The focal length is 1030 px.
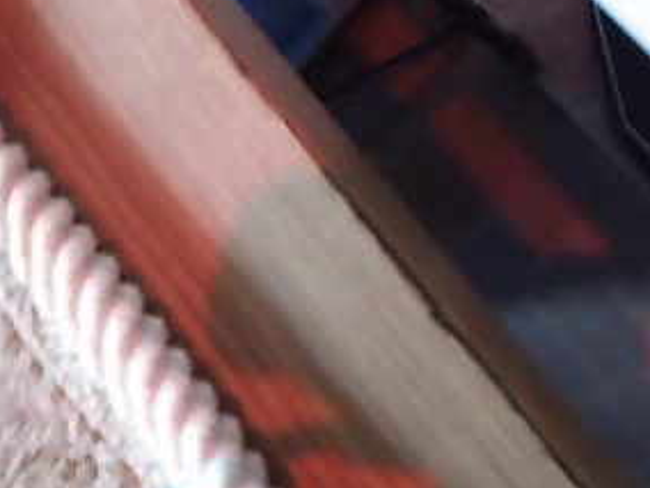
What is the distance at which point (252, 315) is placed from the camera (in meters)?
0.14

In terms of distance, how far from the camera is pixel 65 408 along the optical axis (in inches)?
5.27

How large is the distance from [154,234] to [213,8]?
0.03m

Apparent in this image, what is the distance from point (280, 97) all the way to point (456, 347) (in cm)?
4.1

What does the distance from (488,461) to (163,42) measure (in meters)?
0.07

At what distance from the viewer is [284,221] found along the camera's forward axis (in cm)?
13.5

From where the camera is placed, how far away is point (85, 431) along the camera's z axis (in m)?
0.13

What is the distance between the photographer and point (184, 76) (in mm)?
143

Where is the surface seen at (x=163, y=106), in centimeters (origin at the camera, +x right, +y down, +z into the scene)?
(-2.2, -1.9, 14.4)

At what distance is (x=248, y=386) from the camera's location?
0.446 feet

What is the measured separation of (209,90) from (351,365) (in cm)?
4.2

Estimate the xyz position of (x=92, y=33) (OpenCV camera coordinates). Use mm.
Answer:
(-33, -30, 151)

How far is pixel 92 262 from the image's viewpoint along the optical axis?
13.6cm

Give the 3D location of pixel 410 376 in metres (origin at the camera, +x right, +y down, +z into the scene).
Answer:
(0.010, 0.016, 0.126)

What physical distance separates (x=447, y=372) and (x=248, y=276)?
0.03 m

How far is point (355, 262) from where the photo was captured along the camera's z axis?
130 mm

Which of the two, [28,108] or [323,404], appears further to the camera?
[28,108]

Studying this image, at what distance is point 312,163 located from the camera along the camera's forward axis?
0.439 ft

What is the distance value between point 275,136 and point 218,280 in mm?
20
